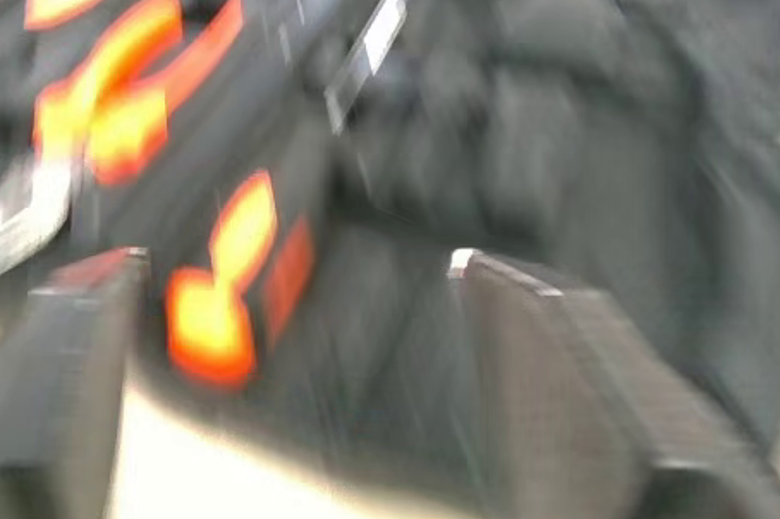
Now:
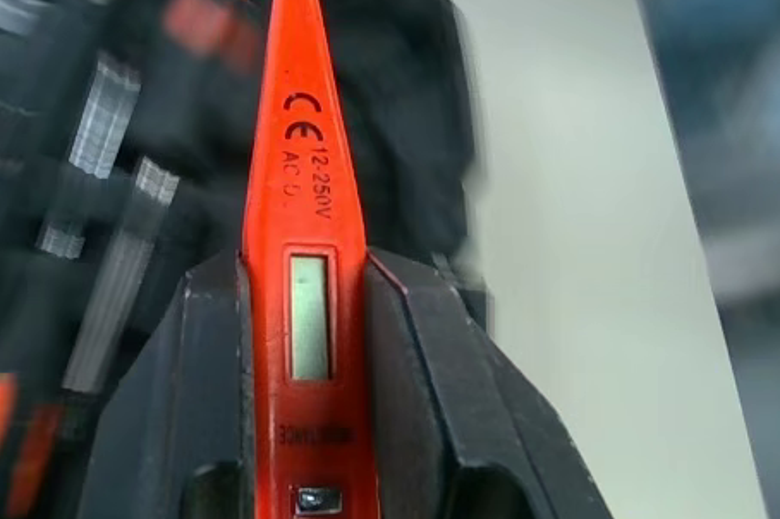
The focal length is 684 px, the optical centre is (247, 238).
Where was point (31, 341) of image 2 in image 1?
[300, 179]
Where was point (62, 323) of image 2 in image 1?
[330, 173]
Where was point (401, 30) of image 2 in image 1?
out of view
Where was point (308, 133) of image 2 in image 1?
moved
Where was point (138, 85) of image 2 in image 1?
[416, 4]
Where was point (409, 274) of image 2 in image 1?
on the gripper
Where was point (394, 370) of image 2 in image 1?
on the gripper
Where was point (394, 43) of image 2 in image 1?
out of view
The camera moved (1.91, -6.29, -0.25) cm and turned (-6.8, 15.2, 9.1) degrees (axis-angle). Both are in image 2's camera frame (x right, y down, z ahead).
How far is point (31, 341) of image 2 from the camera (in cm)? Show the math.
Match in image 1: (300, 179)
Lens distortion: small
Without the rotation = (300, 179) rotated by (6.8, -15.2, -9.1) degrees = (100, 101)
Shift in y = 101 - 341 = -240 px
Pixels from centre = 101 - 238 = -137 px
Depth = (focal length × move down - pixels from centre × move ahead) / shift = (684 × (-6.29) - (-137) × (-0.25)) / (-240) = (-4302.36 - 34.25) / (-240) = -4336.61 / (-240) = 18.1 cm
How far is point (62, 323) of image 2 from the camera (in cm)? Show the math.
Match in image 1: (330, 173)
Lens distortion: small
Without the rotation = (330, 173) rotated by (6.8, -15.2, -9.1) degrees = (130, 91)
Shift in y = 91 - 323 = -232 px
Pixels from centre = 91 - 238 = -147 px
Depth = (focal length × move down - pixels from centre × move ahead) / shift = (684 × (-6.29) - (-147) × (-0.25)) / (-232) = (-4302.36 - 36.75) / (-232) = -4339.11 / (-232) = 18.7 cm
